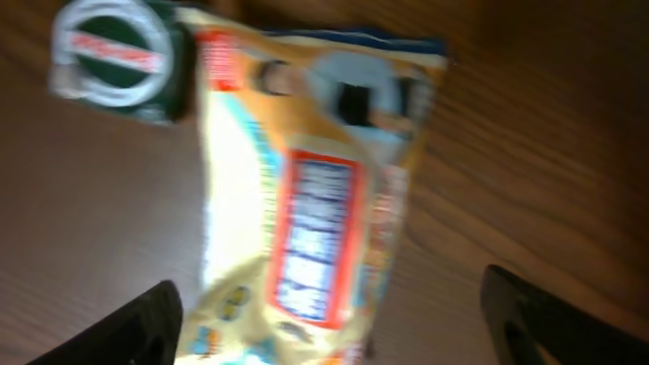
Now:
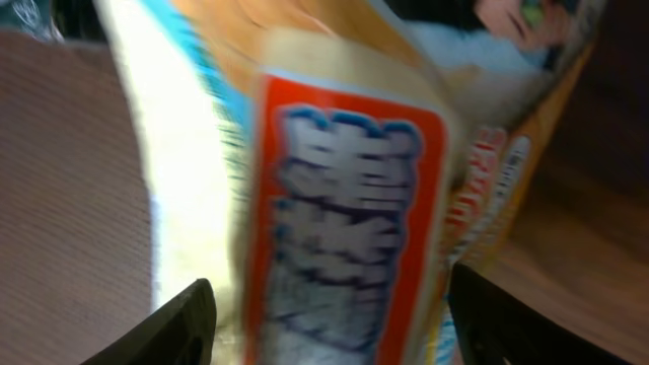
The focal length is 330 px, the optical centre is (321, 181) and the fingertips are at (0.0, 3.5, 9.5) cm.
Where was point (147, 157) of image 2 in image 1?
[210, 182]
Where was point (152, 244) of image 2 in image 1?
[203, 237]
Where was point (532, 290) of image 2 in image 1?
[411, 253]
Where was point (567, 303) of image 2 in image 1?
[428, 259]
